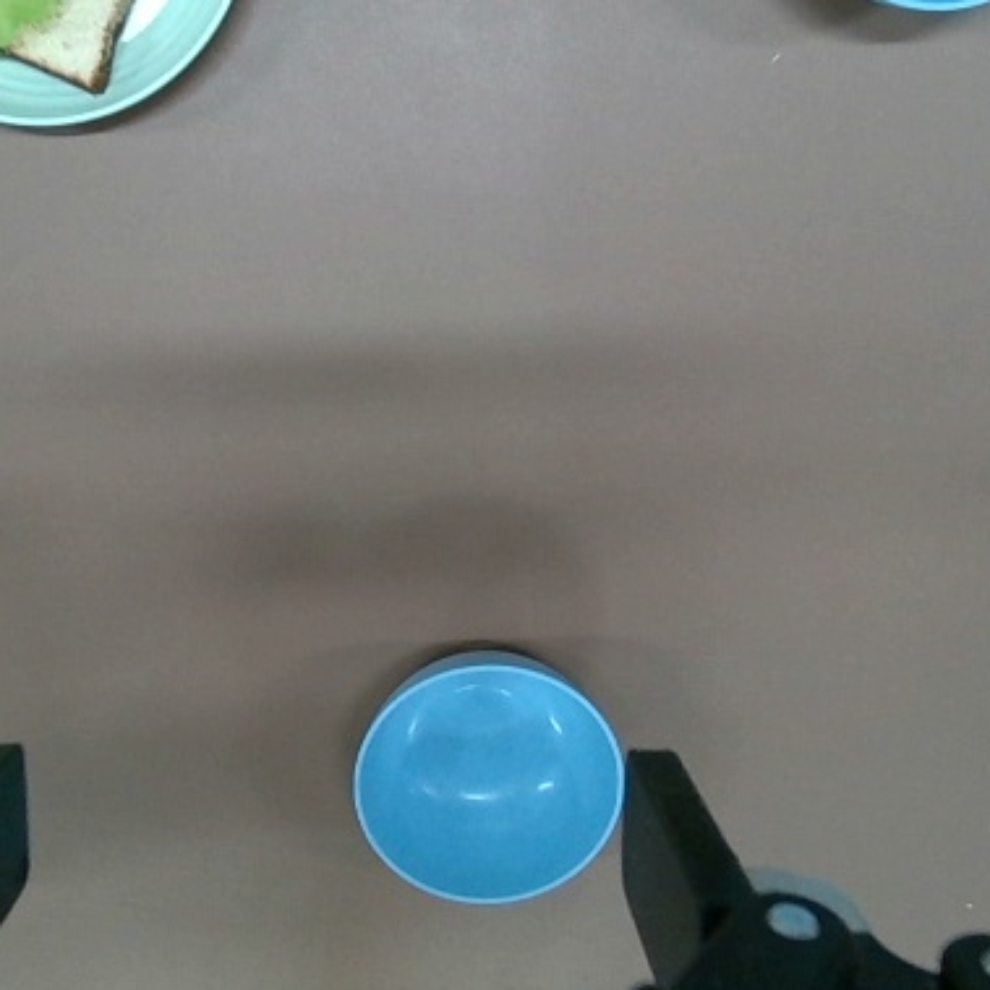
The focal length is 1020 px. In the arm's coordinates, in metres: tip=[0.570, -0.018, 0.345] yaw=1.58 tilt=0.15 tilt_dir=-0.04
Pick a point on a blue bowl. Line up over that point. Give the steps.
Blue bowl: at (487, 782)
Spot straight below the gripper: (378, 344)
Error right in the image ≈ 0.053 m
Error up in the image ≈ -0.240 m
Image right, in the arm's axes = (cos(yaw), sin(yaw)) = (cos(1.58), sin(1.58)) = (-0.009, 1.000)
Image up, in the arm's axes = (-sin(yaw), cos(yaw)) = (-1.000, -0.009)
Move = error right × image right + error up × image up = 0.053 × (-0.009, 1.000) + (-0.240) × (-1.000, -0.009) = (0.240, 0.055) m
Goal = tip + move = (0.570, -0.018) + (0.240, 0.055) = (0.810, 0.037) m
Distance to move = √(0.240² + 0.055²) = 0.246 m
Lined up already (within 0.02 m)? 0.246 ≥ 0.02, so no
